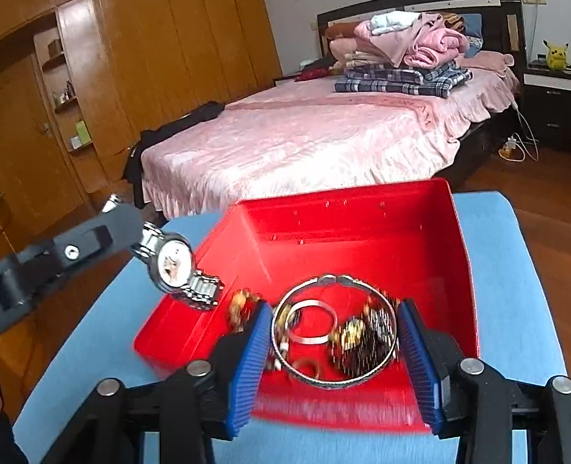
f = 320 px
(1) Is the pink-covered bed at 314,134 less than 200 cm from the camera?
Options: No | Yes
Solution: Yes
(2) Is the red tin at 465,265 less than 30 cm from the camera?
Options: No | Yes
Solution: Yes
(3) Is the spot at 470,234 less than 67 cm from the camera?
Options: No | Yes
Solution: Yes
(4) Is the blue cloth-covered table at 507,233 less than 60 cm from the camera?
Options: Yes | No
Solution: Yes
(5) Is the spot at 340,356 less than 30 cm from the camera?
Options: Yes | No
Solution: Yes
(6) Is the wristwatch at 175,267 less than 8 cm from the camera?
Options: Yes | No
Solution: No
